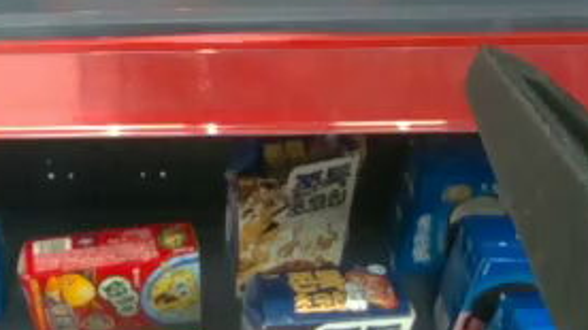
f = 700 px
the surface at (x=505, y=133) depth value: 12.3 centimeters
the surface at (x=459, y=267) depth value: 59.6 centimeters
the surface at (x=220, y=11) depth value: 28.4 centimeters
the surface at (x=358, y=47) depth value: 28.4 centimeters
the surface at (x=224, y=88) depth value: 28.1 centimeters
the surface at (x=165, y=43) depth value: 26.6 centimeters
